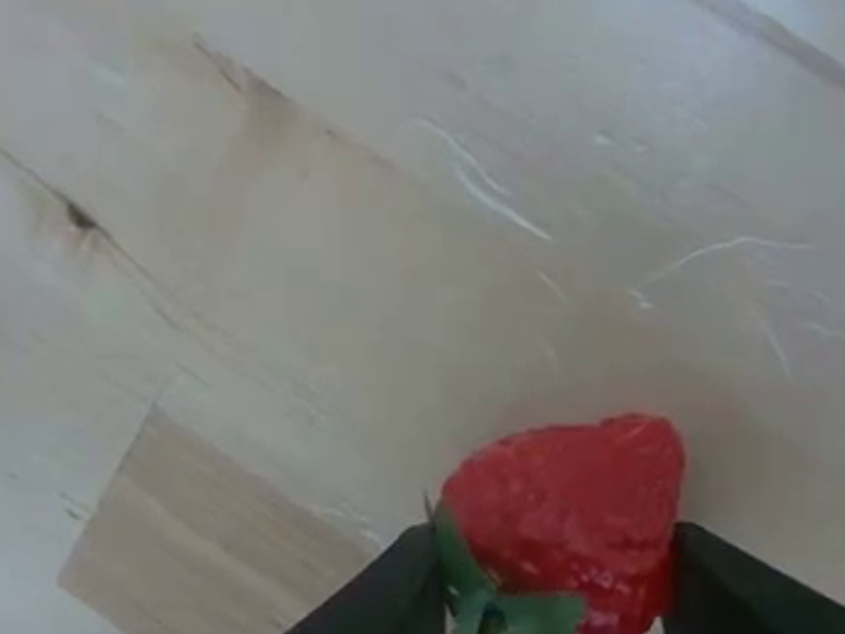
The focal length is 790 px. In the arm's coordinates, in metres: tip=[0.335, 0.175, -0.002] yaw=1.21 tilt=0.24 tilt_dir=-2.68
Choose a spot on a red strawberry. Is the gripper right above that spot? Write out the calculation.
Red strawberry: pixel (564, 494)
Where the gripper would land: (554, 551)
Gap right in the picture ≈ 0.001 m
Gap up in the picture ≈ 0.011 m
Picture right, in the arm's axes = (cos(yaw), sin(yaw)) = (cos(1.21), sin(1.21)) = (0.353, 0.936)
Picture up, in the arm's axes = (-sin(yaw), cos(yaw)) = (-0.936, 0.353)
Move = gap right × picture right + gap up × picture up = 0.001 × (0.353, 0.936) + 0.011 × (-0.936, 0.353) = (-0.010, 0.005) m
New position = tip + move = (0.335, 0.175) + (-0.010, 0.005) = (0.325, 0.180) m
Distance to move = √((-0.010)² + 0.005²) = 0.011 m
Lined up (within 0.02 m)? 0.011 < 0.02, so yes
